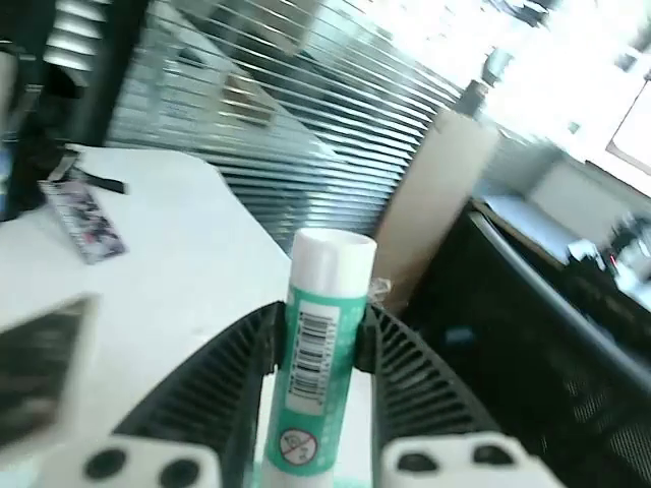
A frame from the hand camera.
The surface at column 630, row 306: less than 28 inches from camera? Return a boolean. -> false
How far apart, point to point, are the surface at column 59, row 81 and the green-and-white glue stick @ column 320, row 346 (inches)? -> roughly 20.6 inches
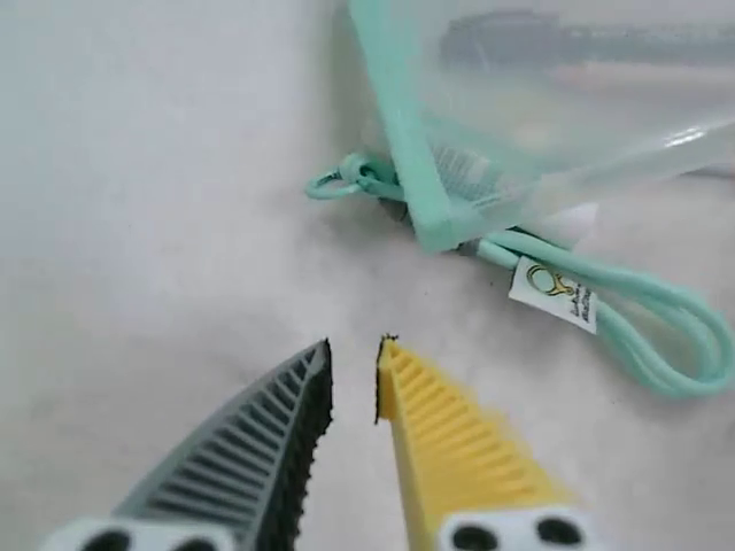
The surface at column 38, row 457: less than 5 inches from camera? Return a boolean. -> false
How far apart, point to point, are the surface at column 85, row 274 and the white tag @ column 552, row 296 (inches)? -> roughly 7.1 inches
